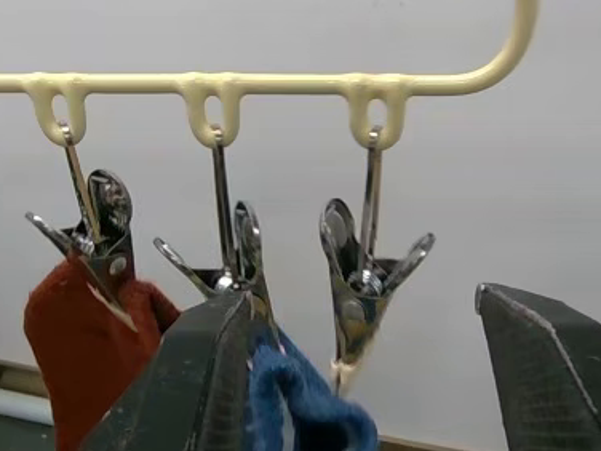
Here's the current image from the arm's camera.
Between pixel column 595, row 447 and pixel column 176, row 83, the one that comes first in depth is pixel column 595, row 447.
From the look of it, pixel column 529, row 328 is 8.4 centimeters from the camera.
Taking pixel column 98, row 427 as the reference, pixel column 237, row 314 is farther away by 2.5 centimeters.
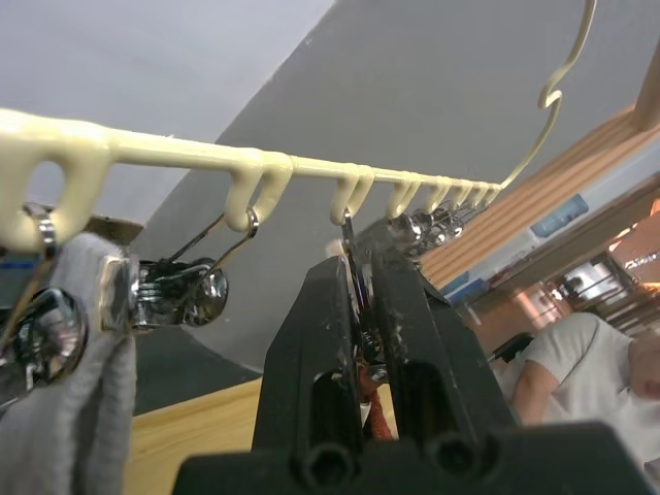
Between pixel column 581, row 165 and pixel column 56, row 251, the one that comes first in depth is pixel column 56, row 251.
From the look of it, pixel column 630, row 117 is 39.2 centimeters from the camera.
Taking pixel column 188, row 426 as the reference, pixel column 531, row 381 is farther away by 61.5 centimeters.
